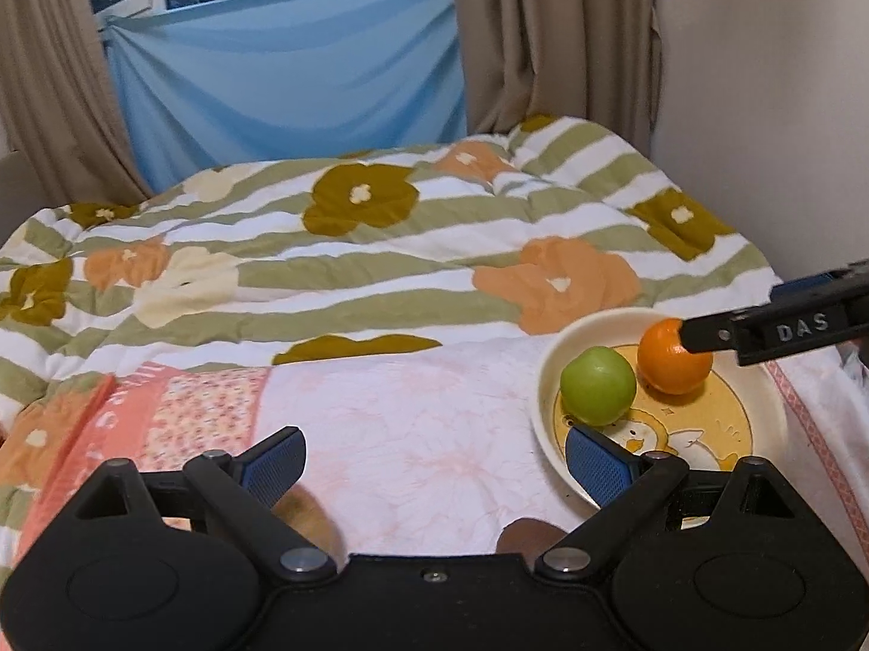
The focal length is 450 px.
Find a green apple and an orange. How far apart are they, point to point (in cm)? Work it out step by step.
Green apple: at (597, 383), depth ≈ 27.9 cm
Orange: at (667, 367), depth ≈ 29.4 cm
Gap in the image plane ≈ 6.3 cm
Depth gap = 29.4 - 27.9 = 1.5 cm
Distance = sqrt(gap in the image plane^2 + depth gap^2) = sqrt(6.3^2 + 1.5^2) = 6.5 cm
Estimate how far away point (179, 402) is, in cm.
34.9
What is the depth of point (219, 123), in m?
1.242
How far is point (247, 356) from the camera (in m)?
0.675
